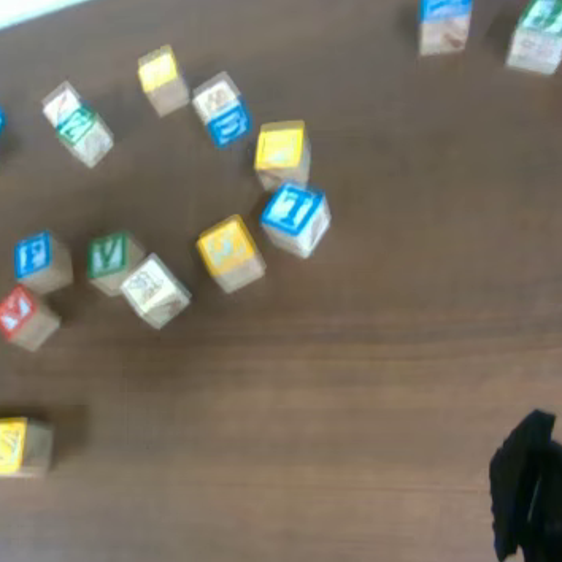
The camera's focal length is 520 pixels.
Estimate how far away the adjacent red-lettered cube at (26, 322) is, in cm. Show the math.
Physical size ≈ 4.2 cm
Edge pixels: (3, 299), (44, 339)
Size in pixels = √((44 - 3)² + (339 - 299)²) = 57 px
Distance = focal length × physical size / size in pixels = 520 × 4.2 / 57 = 38.3 cm
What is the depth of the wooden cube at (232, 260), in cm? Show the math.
Physical size ≈ 4.4 cm
Edge pixels: (215, 226), (245, 285)
Size in pixels = √((245 - 215)² + (285 - 226)²) = 66 px
Distance = focal length × physical size / size in pixels = 520 × 4.4 / 66 = 34.7 cm
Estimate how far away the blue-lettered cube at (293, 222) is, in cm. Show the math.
Physical size ≈ 4.1 cm
Edge pixels: (280, 245), (312, 191)
Size in pixels = √((312 - 280)² + (245 - 191)²) = 63 px
Distance = focal length × physical size / size in pixels = 520 × 4.1 / 63 = 33.8 cm
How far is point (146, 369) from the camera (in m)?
0.35
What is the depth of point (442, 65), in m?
0.37
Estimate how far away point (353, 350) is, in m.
0.31
